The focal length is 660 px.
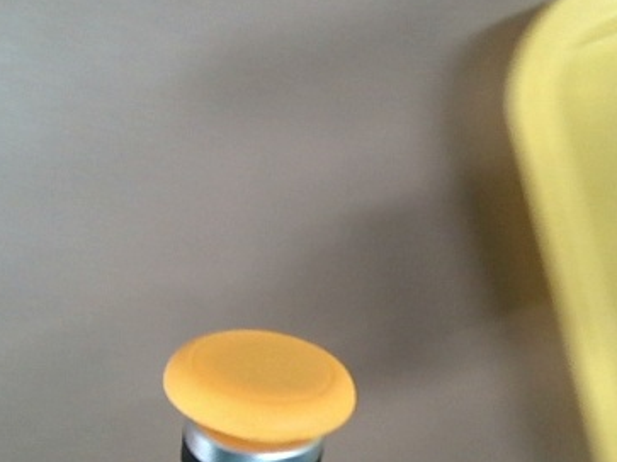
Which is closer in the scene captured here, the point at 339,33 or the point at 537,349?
the point at 339,33

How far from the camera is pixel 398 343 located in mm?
277

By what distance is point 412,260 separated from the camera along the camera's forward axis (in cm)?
26.7

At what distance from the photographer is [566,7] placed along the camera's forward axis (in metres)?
0.22

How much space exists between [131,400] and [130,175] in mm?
97

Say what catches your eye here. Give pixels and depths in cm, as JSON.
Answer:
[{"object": "yellow button", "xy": [257, 384], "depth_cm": 12.7}]

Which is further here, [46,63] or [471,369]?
[471,369]

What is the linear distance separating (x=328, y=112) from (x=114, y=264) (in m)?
0.10

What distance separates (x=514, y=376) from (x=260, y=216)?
130 mm

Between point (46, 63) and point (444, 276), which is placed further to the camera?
point (444, 276)

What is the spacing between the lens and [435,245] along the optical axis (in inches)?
10.45

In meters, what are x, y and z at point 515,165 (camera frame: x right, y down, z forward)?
(0.081, -0.025, 0.258)

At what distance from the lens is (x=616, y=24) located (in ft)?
0.80

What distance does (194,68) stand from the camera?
0.24m

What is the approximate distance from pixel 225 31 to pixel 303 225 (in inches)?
3.05

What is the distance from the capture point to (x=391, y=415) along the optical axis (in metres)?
0.29

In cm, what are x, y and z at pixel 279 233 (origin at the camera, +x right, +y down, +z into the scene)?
(-1.1, 0.1, 26.0)

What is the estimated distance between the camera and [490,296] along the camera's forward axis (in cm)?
27.3
